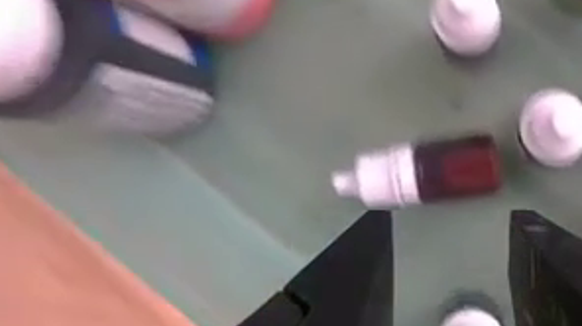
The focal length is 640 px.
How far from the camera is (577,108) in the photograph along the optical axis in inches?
5.75

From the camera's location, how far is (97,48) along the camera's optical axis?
0.146 m

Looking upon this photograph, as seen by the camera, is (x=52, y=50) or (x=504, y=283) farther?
(x=504, y=283)

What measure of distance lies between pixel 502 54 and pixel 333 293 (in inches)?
5.48

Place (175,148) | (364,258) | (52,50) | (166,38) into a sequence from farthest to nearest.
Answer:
(175,148), (166,38), (52,50), (364,258)

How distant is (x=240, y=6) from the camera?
0.189 metres

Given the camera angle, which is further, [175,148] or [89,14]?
[175,148]

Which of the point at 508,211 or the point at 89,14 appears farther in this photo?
the point at 508,211

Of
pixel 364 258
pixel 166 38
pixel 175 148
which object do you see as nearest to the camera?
pixel 364 258

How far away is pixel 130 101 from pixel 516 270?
0.110 meters

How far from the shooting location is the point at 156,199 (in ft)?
0.720

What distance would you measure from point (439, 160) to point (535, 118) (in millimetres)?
33

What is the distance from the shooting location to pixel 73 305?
226 millimetres

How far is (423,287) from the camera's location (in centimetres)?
19.5

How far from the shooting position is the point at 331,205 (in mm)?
203

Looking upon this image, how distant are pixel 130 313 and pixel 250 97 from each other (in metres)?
0.080

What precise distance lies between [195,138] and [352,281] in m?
0.146

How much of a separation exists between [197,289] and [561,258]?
0.152 metres

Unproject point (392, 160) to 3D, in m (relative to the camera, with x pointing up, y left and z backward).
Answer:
(0.001, -0.030, -0.183)

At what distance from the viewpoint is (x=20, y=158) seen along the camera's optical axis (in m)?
0.233

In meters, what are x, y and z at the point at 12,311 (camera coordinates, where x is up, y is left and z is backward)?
(-0.049, 0.091, -0.232)

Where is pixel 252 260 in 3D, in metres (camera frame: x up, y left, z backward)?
(-0.031, 0.011, -0.210)

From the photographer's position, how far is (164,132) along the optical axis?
20.9cm
